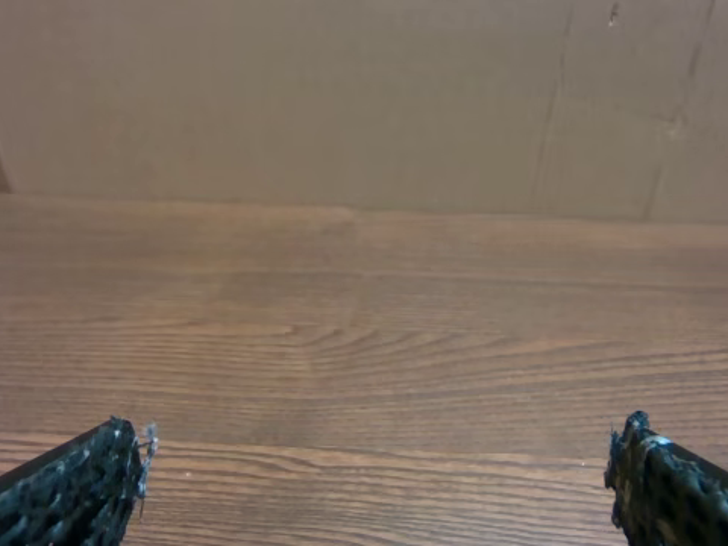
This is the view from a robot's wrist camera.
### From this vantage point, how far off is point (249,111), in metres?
0.576 m

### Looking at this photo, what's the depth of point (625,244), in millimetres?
540 mm

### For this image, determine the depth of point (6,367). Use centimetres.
36.2 cm

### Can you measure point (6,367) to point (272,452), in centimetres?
21.6 cm

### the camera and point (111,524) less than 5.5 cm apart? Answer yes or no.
no

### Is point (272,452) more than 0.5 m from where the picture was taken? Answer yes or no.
no

